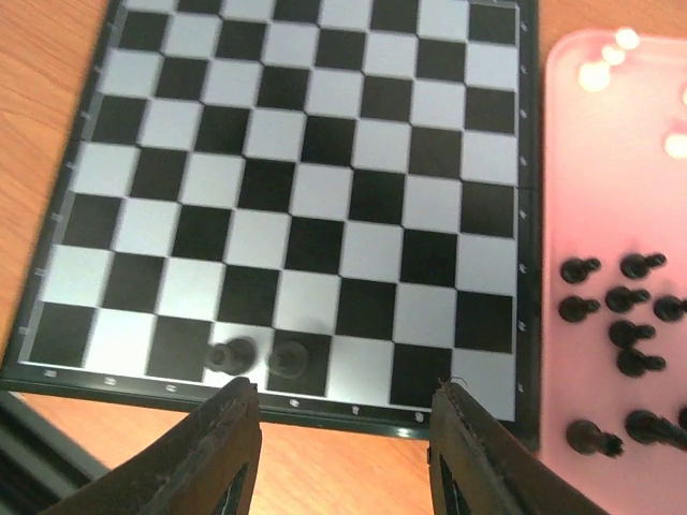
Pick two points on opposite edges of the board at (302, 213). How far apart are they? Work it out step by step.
Physical size ≈ 27.7 cm
Opposite edges: (50, 207), (538, 220)
Apparent size = sqrt((538 - 50)^2 + (220 - 207)^2) = 488 px
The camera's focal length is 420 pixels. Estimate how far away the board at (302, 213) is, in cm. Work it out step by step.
Depth = focal length * physical size / apparent size = 420 * 27.7 / 488 = 23.8 cm
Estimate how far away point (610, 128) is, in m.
0.265
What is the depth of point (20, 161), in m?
0.260
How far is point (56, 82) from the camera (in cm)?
27.1
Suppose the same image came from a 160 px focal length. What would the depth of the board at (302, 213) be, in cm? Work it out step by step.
Depth = focal length * physical size / apparent size = 160 * 27.7 / 488 = 9.1 cm
